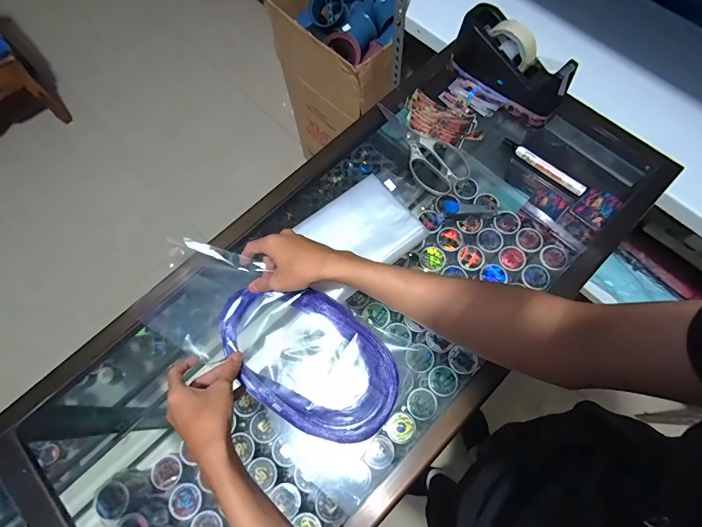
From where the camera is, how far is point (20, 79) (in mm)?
1592

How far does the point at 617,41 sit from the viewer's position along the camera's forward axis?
916 mm

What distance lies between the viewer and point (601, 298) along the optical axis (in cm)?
100.6

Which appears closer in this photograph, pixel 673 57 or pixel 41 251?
pixel 673 57

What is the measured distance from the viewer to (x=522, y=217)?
824mm

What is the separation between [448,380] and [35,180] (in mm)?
2605

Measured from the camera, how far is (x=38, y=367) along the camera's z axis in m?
2.113

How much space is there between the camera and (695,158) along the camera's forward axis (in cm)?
74.5

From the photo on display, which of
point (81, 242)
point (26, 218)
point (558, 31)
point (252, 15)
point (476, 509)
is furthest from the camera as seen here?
point (81, 242)

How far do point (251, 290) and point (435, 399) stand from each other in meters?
0.408

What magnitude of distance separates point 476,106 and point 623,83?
359mm

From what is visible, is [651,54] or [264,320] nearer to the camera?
[264,320]

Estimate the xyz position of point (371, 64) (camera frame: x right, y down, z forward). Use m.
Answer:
(0.052, -0.508, 0.968)

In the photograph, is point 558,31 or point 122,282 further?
point 122,282

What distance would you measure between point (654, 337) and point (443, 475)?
1.127 metres

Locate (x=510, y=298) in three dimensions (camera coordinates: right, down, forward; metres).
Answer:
(0.154, 0.034, 0.365)

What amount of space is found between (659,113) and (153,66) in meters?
2.449

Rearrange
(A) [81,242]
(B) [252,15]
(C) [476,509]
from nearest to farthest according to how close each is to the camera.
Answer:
(C) [476,509], (B) [252,15], (A) [81,242]

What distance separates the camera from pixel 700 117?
27.68 inches

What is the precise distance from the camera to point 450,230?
81.4 cm

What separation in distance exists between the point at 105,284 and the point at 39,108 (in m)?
1.103

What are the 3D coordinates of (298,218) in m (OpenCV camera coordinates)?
(-0.169, -0.145, 1.226)

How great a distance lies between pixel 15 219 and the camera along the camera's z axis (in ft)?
6.994
